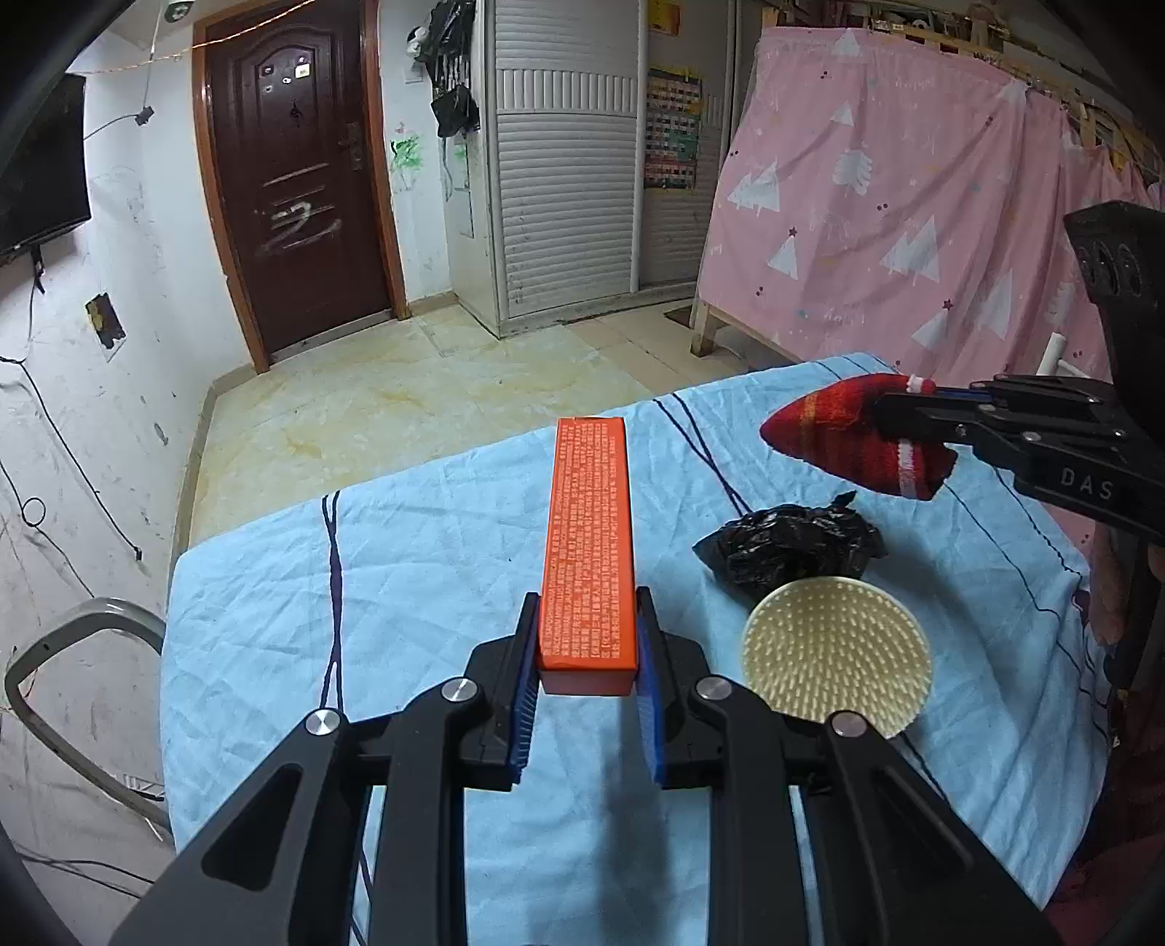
Question: left or right: which way does the crumpled black plastic bag seen at (794, 550) go to reach the long orange box seen at (588, 539)?
a: left
b: right
Answer: a

Question: The long orange box seen at (588, 539) stays put; if you carried the red sock seen at (838, 437) there, would you move it right or left across the image?
a: right
b: left
Answer: b

Question: To get the red sock seen at (838, 437) to the round cream bristle brush seen at (838, 656), which way does it have to go in the frame: down or up?
a: down
b: up
Answer: a

Question: Moving the round cream bristle brush seen at (838, 656) toward the long orange box seen at (588, 539): is that a move to the left or to the right in this view?
a: left
b: right
Answer: a

Question: Is the long orange box seen at (588, 539) narrow enough relative to a 1 centimetre gripper opening?
a: No
b: Yes
Answer: a

